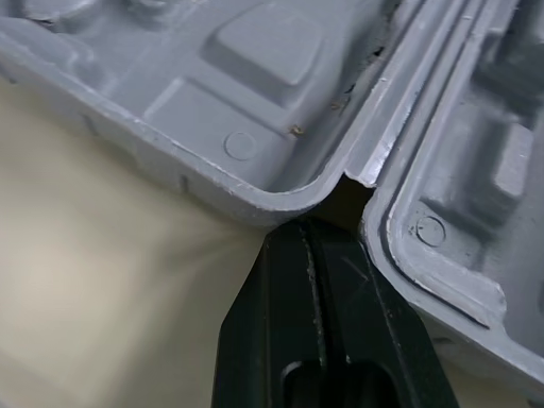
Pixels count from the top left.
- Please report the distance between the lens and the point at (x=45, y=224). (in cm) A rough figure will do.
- 9 cm
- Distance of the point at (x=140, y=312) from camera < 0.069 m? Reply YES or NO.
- NO
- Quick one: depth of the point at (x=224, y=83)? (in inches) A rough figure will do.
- 4 in
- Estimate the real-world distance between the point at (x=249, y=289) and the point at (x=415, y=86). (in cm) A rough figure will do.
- 6 cm
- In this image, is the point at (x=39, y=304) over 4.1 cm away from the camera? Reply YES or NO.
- YES
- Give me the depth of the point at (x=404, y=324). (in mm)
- 62 mm
